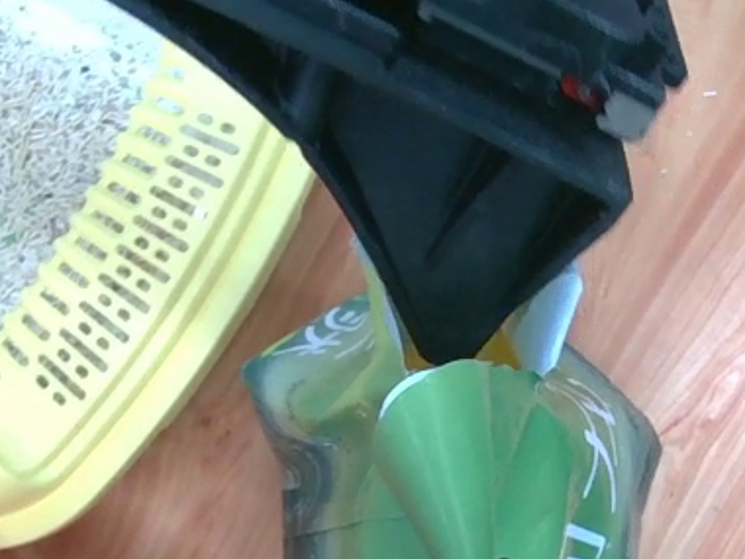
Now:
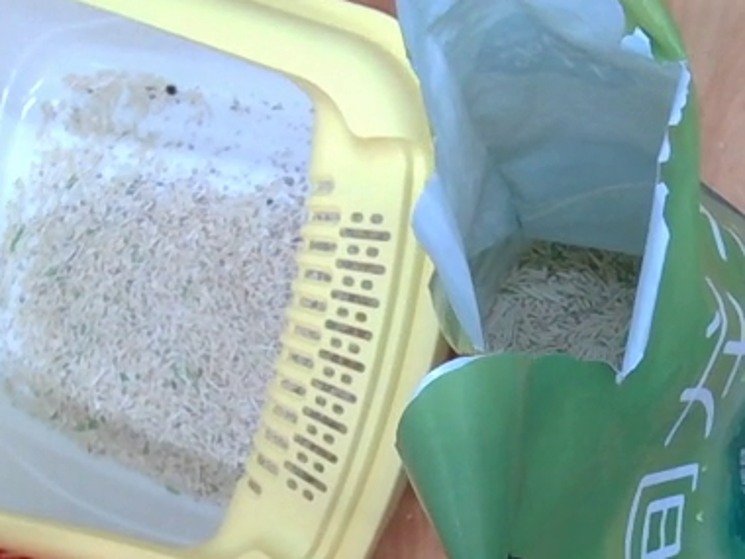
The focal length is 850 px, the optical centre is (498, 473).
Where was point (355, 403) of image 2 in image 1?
[147, 313]
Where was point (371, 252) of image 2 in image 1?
[211, 160]
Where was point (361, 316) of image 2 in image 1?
[180, 224]
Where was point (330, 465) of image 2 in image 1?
[96, 372]
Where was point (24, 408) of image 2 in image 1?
out of view
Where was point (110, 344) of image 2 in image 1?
out of view
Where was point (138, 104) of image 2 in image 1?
out of view
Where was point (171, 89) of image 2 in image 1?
out of view
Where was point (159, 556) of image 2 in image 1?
out of view
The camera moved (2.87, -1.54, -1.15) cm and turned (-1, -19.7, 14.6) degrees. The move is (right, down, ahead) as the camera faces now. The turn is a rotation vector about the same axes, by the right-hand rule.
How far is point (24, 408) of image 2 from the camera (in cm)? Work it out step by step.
Same point in image 1: out of view, so can't triangulate
Depth ≈ 53.4 cm
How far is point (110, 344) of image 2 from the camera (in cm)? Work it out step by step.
Same point in image 1: out of view, so can't triangulate
Depth ≈ 49.7 cm
